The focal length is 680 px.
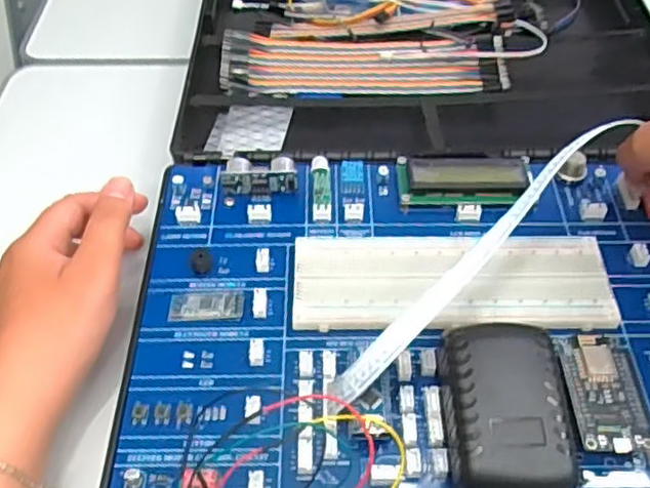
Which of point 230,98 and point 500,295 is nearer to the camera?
point 500,295

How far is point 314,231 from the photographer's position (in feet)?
1.27

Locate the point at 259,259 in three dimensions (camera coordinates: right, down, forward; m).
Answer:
(-0.036, 0.009, 0.371)

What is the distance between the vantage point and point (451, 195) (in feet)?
1.29

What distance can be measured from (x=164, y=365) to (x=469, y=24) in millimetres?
356

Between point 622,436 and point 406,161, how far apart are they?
0.19m

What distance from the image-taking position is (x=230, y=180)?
0.39 meters

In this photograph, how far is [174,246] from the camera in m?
0.38

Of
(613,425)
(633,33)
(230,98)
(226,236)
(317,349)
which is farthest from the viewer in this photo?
(633,33)

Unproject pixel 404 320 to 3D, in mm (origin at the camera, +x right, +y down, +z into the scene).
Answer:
(35, 34, 299)

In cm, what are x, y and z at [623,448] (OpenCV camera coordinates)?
(12.9, 8.8, 29.2)

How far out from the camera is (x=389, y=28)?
531 mm

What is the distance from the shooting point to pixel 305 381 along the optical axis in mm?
328

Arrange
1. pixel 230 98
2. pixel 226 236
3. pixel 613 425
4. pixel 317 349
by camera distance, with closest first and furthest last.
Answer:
1. pixel 613 425
2. pixel 317 349
3. pixel 226 236
4. pixel 230 98

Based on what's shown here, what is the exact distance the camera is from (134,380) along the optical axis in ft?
1.08

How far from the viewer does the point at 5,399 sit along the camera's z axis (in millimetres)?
307

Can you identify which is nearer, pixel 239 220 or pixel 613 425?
pixel 613 425

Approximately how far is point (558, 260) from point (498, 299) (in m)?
0.04

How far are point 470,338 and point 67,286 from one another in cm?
19.3

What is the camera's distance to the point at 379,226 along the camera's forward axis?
391 mm

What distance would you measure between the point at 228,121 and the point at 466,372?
26.2 cm

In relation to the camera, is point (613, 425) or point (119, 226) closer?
point (613, 425)
